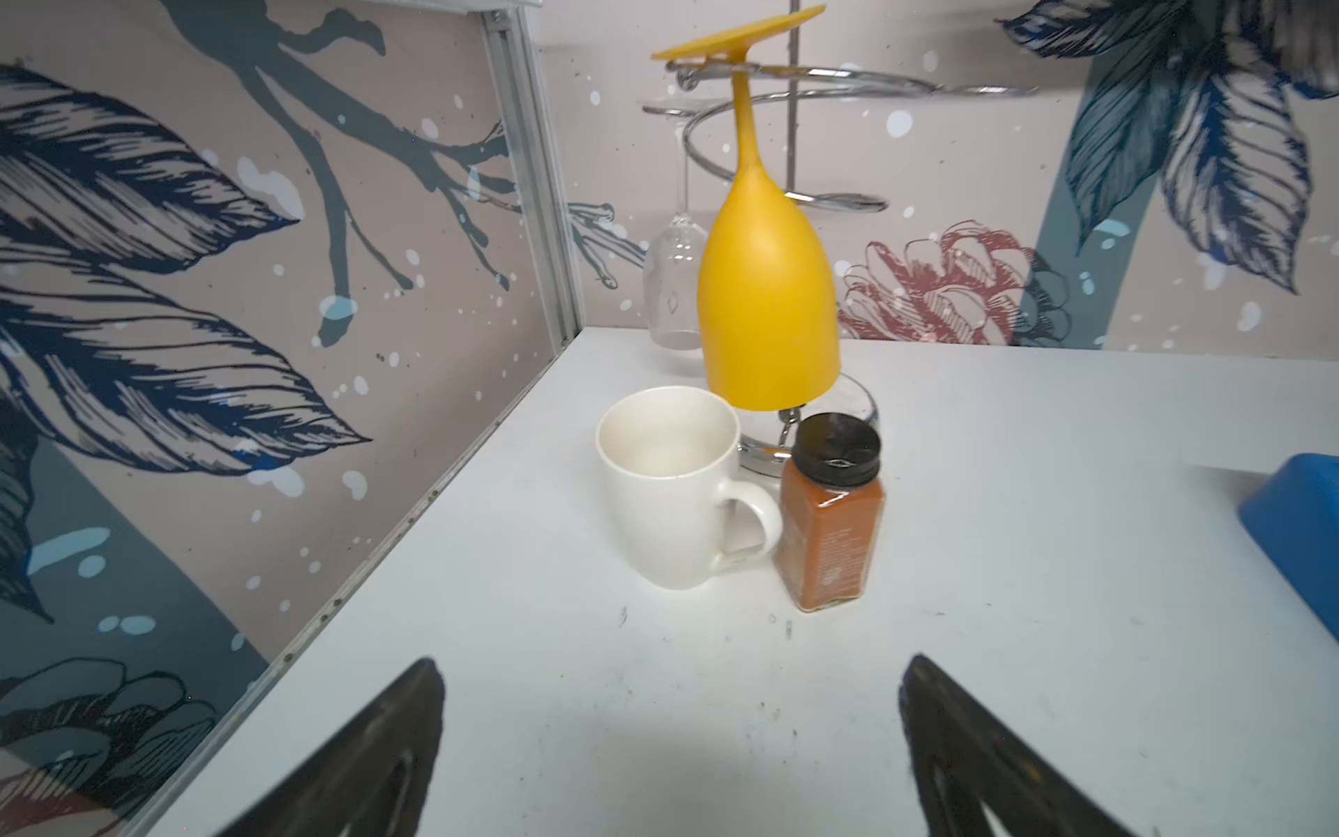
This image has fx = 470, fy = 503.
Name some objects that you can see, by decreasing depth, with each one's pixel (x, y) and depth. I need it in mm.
- white mug: [669, 455]; 306 mm
- yellow wine glass: [767, 303]; 240 mm
- spice jar: [832, 497]; 234 mm

